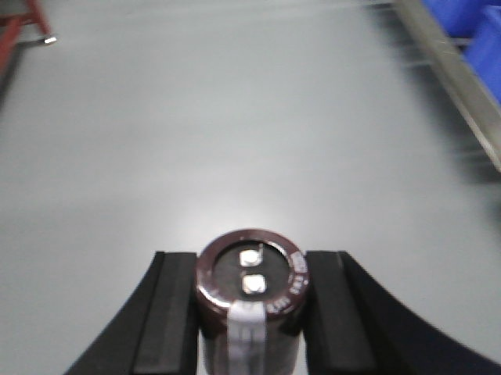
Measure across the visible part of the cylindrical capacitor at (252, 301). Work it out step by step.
Actual size ≈ 2.9 cm
Opposite edges: (199, 301), (304, 301)
Apparent size = 304 - 199 = 105 px
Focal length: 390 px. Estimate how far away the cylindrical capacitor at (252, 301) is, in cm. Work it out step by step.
Distance from the camera = focal length * actual size / apparent size = 390 * 2.9 / 105 = 10.8 cm
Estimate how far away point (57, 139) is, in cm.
157.2
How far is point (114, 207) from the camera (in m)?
1.36
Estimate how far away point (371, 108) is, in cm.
159.1
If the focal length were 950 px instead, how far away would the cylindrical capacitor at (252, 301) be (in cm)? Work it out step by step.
Distance from the camera = focal length * actual size / apparent size = 950 * 2.9 / 105 = 26.2 cm
